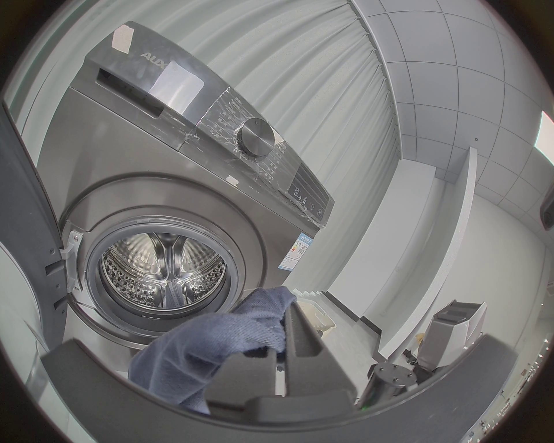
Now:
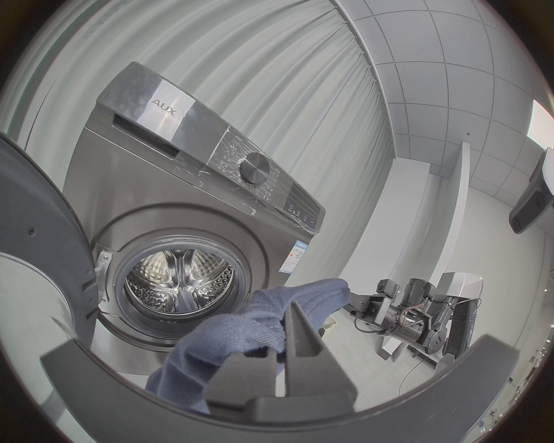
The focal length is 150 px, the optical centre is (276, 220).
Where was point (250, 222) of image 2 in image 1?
[248, 206]
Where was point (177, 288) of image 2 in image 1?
[166, 280]
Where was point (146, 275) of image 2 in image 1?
[134, 265]
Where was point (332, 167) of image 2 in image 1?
[338, 163]
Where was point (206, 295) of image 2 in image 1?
[197, 290]
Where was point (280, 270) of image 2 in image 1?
[280, 266]
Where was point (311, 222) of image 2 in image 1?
[318, 212]
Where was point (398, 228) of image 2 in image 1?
[400, 231]
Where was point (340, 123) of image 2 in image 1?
[348, 118]
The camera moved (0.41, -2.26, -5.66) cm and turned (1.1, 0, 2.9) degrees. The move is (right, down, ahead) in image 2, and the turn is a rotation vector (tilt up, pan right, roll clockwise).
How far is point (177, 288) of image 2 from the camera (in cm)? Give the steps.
Match in image 1: (166, 280)
Lens distortion: too large to triangulate
Depth ≈ 55.8 cm
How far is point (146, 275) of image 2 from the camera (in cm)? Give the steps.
Match in image 1: (134, 265)
Lens distortion: too large to triangulate
Depth ≈ 43.9 cm
